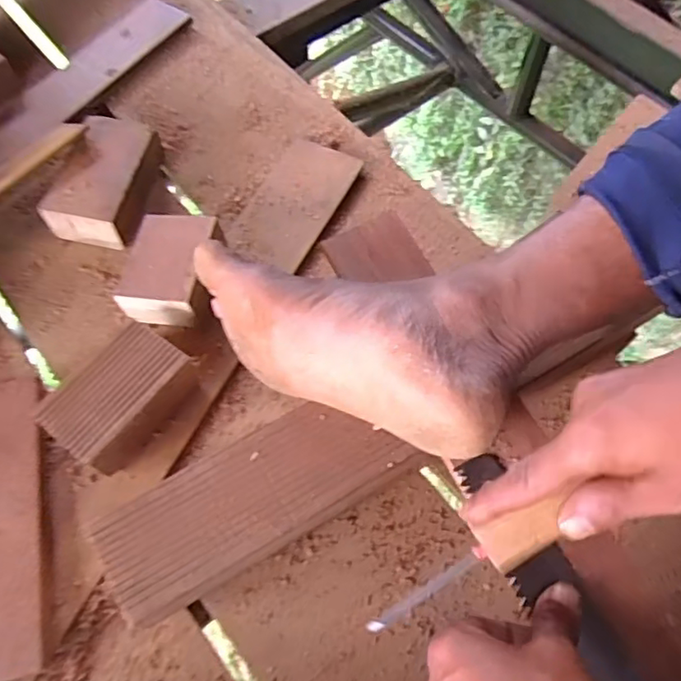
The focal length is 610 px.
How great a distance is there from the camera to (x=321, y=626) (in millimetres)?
435

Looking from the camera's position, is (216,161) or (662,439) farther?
(216,161)

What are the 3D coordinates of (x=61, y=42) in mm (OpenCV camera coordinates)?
(-320, -342, 694)

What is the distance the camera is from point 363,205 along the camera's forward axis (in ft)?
1.961

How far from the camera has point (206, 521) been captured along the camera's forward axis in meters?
0.379

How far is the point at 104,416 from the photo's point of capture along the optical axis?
0.442 meters

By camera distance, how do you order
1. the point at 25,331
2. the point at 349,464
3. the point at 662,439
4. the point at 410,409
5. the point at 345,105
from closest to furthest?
the point at 662,439
the point at 410,409
the point at 349,464
the point at 25,331
the point at 345,105

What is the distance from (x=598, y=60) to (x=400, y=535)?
862mm

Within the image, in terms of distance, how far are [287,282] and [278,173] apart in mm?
256

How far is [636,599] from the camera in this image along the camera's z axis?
1.157 ft

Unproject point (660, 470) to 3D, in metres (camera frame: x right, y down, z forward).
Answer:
(0.145, 0.059, 0.274)

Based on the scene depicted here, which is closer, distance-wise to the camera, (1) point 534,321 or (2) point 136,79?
(1) point 534,321

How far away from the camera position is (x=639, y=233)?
0.373m

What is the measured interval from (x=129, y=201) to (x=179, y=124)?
0.135 m

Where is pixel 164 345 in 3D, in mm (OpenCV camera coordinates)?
(-136, 4, 469)

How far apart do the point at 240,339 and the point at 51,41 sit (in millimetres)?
513

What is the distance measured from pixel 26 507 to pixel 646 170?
0.488 meters

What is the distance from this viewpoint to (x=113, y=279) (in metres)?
0.548

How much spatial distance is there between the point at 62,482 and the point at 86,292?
17.2 cm

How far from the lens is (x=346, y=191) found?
0.593m

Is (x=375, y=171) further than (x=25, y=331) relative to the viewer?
Yes

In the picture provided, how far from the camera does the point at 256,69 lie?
65.9 centimetres

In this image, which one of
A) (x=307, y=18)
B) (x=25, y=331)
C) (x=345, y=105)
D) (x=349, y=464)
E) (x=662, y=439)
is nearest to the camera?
(x=662, y=439)
